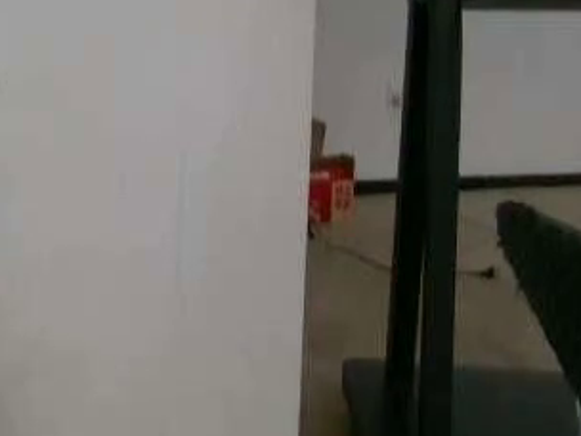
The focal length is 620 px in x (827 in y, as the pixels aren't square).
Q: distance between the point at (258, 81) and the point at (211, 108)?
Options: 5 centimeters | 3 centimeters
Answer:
5 centimeters
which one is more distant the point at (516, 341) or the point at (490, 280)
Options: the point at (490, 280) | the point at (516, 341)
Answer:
the point at (490, 280)
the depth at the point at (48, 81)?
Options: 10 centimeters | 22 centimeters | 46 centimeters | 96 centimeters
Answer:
46 centimeters
